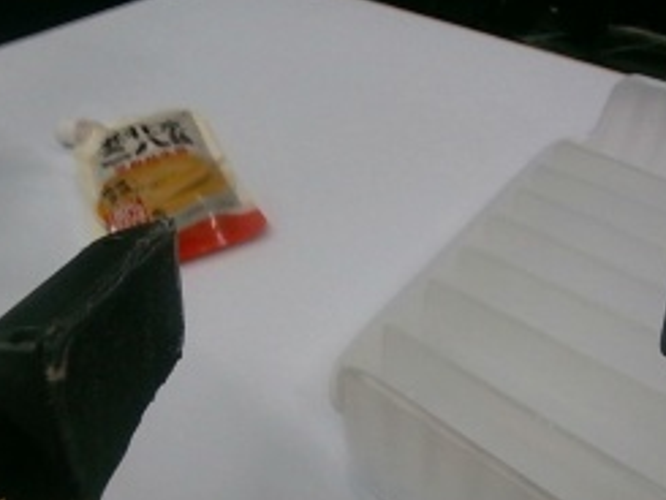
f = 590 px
Distance (the spot at pixel [591, 229], the spot at pixel [66, 39]) (inches): 19.9
the spot at pixel [115, 493] z-depth (inches): 9.3
the spot at pixel [66, 39] camera depth (inches): 21.8
the spot at pixel [134, 129] camera distance (inches): 15.6
